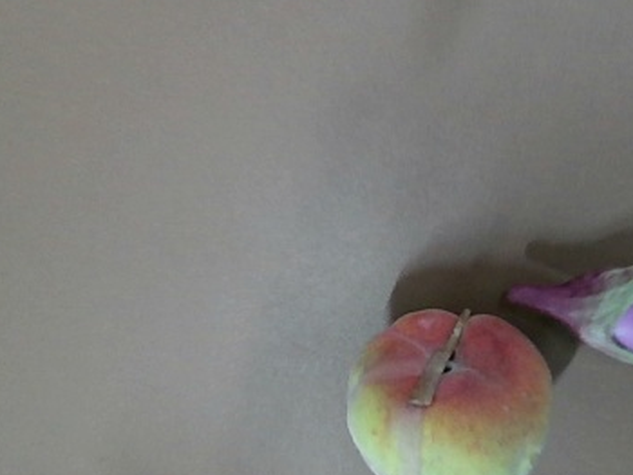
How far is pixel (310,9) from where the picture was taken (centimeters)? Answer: ~25.5 centimetres
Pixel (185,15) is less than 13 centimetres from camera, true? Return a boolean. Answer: false
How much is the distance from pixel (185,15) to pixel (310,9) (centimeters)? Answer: ~5.0 centimetres
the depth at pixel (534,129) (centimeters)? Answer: ~24.8 centimetres
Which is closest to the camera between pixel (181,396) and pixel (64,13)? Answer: pixel (64,13)
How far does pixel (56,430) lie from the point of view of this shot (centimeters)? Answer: ~38.9 centimetres
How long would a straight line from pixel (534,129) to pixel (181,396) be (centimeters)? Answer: ~21.4 centimetres
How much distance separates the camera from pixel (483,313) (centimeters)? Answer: ~28.3 centimetres
